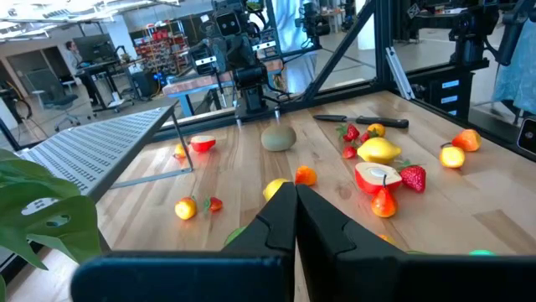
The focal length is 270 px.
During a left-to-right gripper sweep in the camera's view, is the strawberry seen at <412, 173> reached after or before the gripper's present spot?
After
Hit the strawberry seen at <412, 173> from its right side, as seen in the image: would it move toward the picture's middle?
Yes
